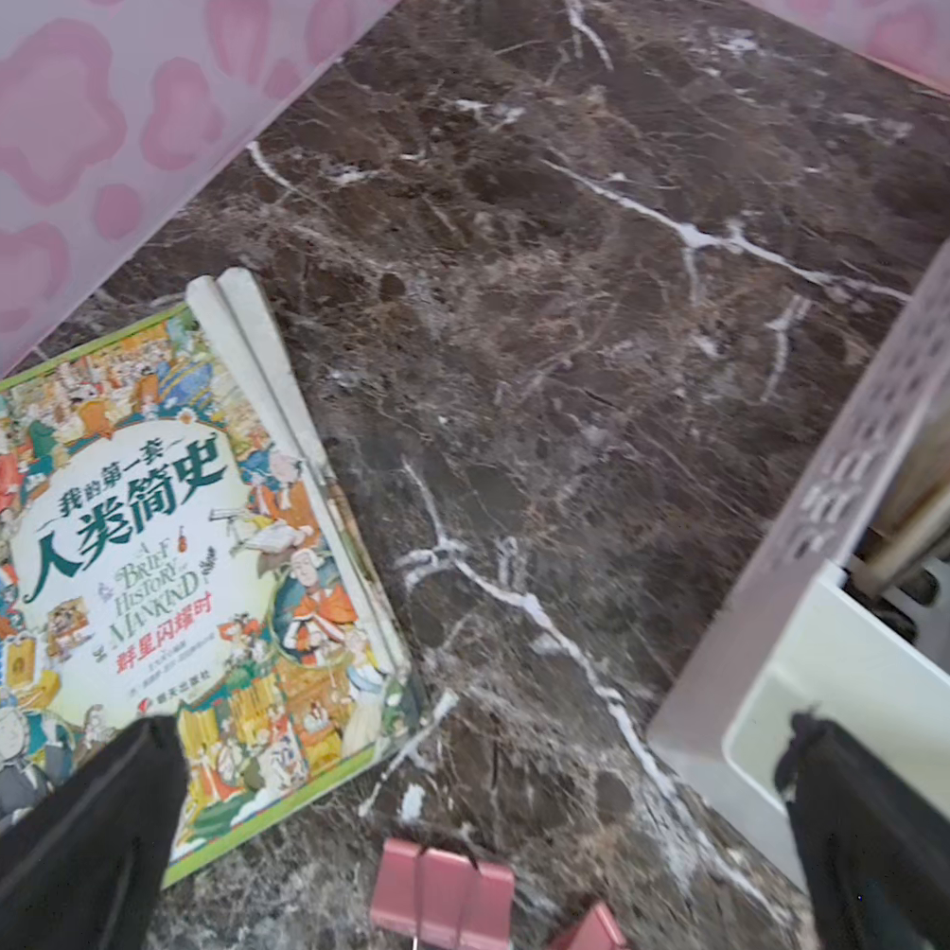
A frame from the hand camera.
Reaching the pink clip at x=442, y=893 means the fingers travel 0.6 in left, 6.8 in down and 2.7 in forward.
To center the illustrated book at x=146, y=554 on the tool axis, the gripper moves 5.9 in left and 4.0 in down.
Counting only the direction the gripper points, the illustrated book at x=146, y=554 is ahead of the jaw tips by 6.4 in.
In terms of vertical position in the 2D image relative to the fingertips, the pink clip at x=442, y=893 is further down.
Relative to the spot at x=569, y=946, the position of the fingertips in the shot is higher.
